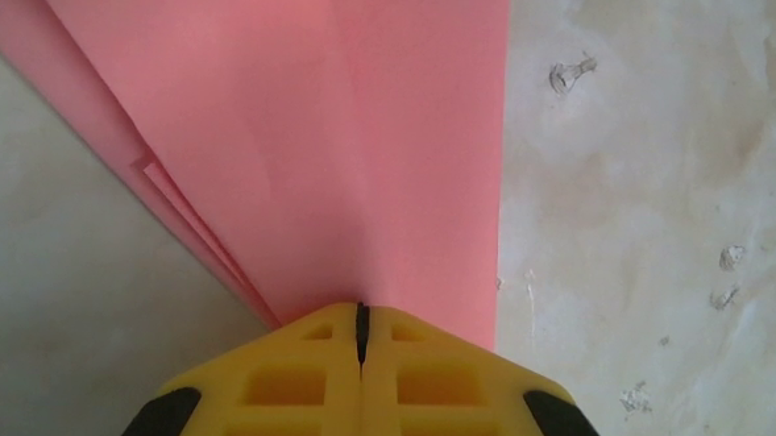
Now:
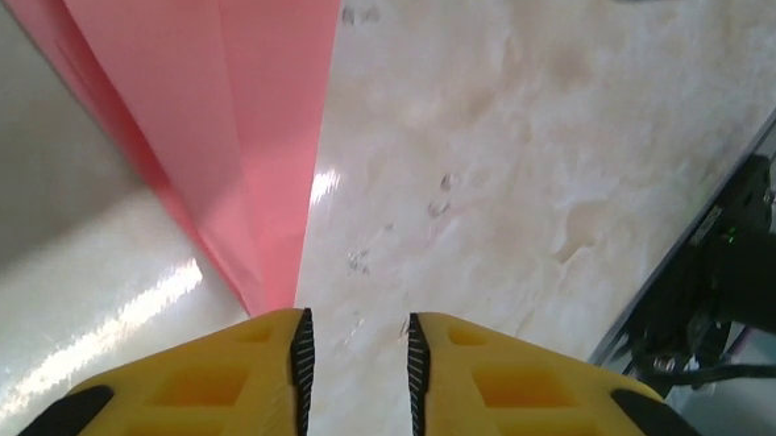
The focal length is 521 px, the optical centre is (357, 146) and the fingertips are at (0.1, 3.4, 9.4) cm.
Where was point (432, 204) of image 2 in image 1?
[714, 294]
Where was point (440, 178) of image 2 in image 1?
[717, 255]
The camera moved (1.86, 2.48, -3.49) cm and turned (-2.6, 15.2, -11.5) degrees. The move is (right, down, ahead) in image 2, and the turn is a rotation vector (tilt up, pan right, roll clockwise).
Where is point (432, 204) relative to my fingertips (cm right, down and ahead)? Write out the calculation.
Same point in image 1: (714, 294)
Lens distortion: small
Without the rotation = (714, 294) rotated by (2.6, -15.2, 11.5) degrees = (508, 299)
Parallax in y = 299 - 204 = 95 px
Pixels from centre = 299 - 146 = 153 px
Depth = (focal length × move down - pixels from centre × move ahead) / parallax = (521 × 2.48 - 153 × (-3.49)) / 95 = (1292.08 - (-533.97)) / 95 = 1826.05 / 95 = 19.2 cm
Right of the camera = (x - centre x) × depth / focal length = (432 - 357) × 19.2 / 521 = 2.8 cm
Down from the camera = (y - centre y) × depth / focal length = (204 - 146) × 19.2 / 521 = 2.1 cm
Offset = (right, down, depth) - fingertips = (2.8, 2.1, 19.2) - (0.1, 3.4, 9.4) = (2.7, -1.3, 9.8) cm
Is that point where the fingertips would close? no
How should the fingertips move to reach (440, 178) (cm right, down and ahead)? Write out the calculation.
Same point in image 1: (717, 255)
Lens distortion: small
Without the rotation = (717, 255) rotated by (2.6, -15.2, 11.5) degrees = (518, 266)
Parallax in y = 266 - 178 = 88 px
Pixels from centre = 266 - 146 = 120 px
Depth = (focal length × move down - pixels from centre × move ahead) / parallax = (521 × 2.48 - 120 × (-3.49)) / 88 = (1292.08 - (-418.8)) / 88 = 1710.88 / 88 = 19.4 cm
Right of the camera = (x - centre x) × depth / focal length = (440 - 357) × 19.4 / 521 = 3.1 cm
Down from the camera = (y - centre y) × depth / focal length = (178 - 146) × 19.4 / 521 = 1.2 cm
Offset = (right, down, depth) - fingertips = (3.1, 1.2, 19.4) - (0.1, 3.4, 9.4) = (3.0, -2.2, 10.0) cm
Is that point where the fingertips would close? no
